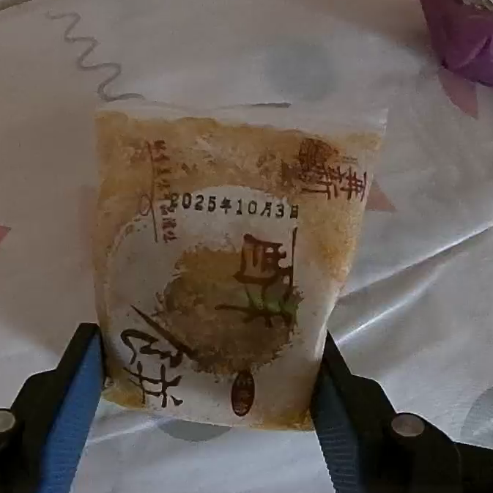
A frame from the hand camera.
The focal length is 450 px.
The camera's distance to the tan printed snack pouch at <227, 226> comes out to 0.096 m.
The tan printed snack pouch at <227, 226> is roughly 0.059 m across.
